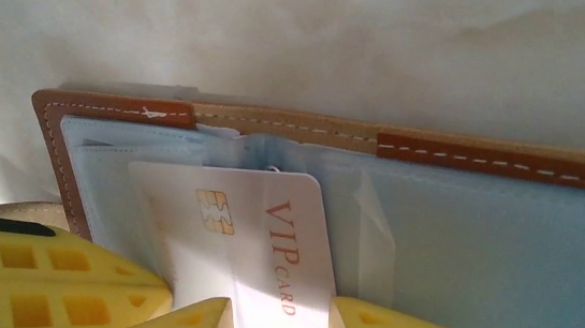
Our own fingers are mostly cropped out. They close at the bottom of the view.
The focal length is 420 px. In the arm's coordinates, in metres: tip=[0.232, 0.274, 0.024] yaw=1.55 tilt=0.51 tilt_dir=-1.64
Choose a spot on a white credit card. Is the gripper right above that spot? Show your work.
White credit card: pixel (258, 228)
Going straight down, the gripper lands at: (294, 299)
Error right in the picture ~ -0.009 m
Error up in the picture ~ 0.017 m
Picture right, in the arm's axes = (cos(yaw), sin(yaw)) = (cos(1.55), sin(1.55)) = (0.021, 1.000)
Picture up, in the arm's axes = (-sin(yaw), cos(yaw)) = (-1.000, 0.021)
Move = error right * picture right + error up * picture up = -0.009 * (0.021, 1.000) + 0.017 * (-1.000, 0.021) = (-0.017, -0.009) m
Goal = tip + move = (0.232, 0.274) + (-0.017, -0.009) = (0.215, 0.265) m
Distance to move = sqrt((-0.017)**2 + (-0.009)**2) = 0.019 m
Lined up (within 0.02 m)? 0.019 < 0.02, so yes
